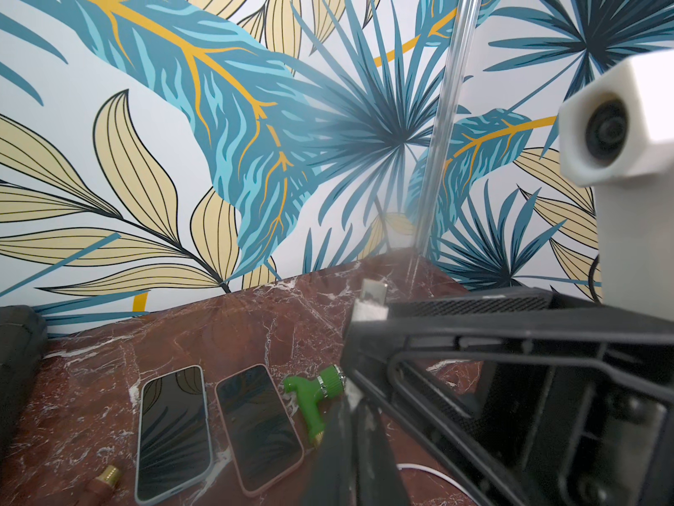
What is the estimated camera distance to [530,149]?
0.536 m

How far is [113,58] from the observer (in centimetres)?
38.6

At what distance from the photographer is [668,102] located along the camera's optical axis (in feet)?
0.237

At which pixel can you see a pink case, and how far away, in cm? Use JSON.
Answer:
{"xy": [257, 426], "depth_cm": 36.7}

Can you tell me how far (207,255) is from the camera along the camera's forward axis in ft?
1.840

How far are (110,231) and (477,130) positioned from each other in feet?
2.420

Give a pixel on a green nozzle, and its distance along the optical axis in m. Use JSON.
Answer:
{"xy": [314, 394], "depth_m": 0.393}

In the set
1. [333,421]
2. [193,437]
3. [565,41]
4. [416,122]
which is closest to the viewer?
[333,421]

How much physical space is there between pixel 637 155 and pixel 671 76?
20 millimetres

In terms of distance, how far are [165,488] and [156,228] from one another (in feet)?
1.160

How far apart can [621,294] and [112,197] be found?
57.6 cm

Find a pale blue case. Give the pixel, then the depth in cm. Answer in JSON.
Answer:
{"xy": [173, 432], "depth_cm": 35.7}

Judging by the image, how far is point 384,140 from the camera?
65.2 centimetres

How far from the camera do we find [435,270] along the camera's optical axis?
715 millimetres

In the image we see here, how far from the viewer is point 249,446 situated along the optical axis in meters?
0.350

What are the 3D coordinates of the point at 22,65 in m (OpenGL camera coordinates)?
(-0.369, 0.207, -0.352)

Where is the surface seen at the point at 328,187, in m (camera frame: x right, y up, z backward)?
(-0.016, 0.138, -0.632)

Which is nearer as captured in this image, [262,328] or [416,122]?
[262,328]

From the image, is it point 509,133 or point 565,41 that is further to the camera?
point 509,133

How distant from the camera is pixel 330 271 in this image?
2.231 ft
